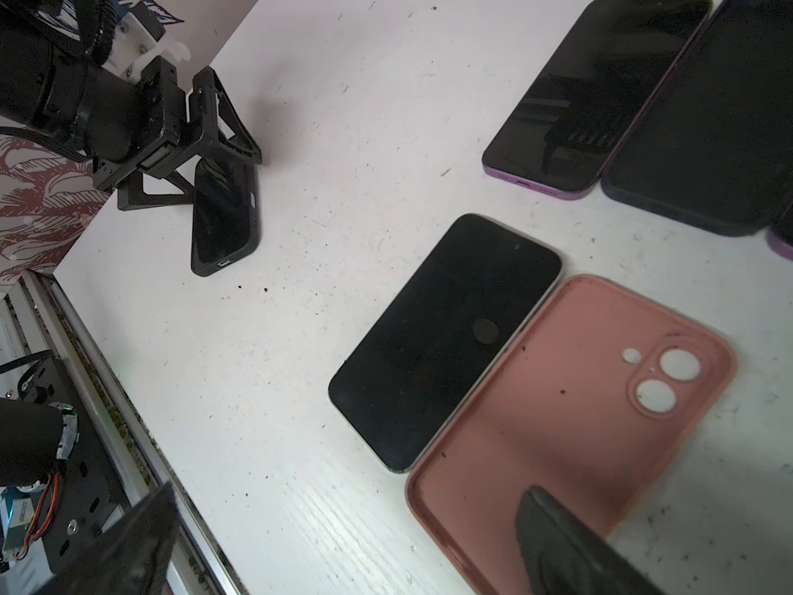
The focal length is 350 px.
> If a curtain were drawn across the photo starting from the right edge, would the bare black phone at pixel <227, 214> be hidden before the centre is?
no
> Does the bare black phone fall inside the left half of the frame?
yes
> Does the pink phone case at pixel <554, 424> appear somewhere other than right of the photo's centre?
no
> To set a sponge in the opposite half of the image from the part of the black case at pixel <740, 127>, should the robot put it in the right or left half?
left
